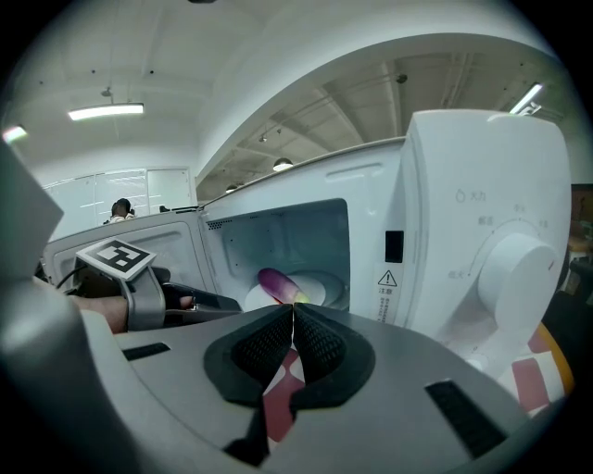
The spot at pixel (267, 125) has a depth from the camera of 118.2 inches.
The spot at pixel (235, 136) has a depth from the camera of 67.6 inches.
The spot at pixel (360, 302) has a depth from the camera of 4.2 inches.
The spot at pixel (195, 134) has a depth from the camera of 96.1 inches.
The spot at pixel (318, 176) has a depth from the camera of 4.3 inches.
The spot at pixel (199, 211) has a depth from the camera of 10.5 inches.
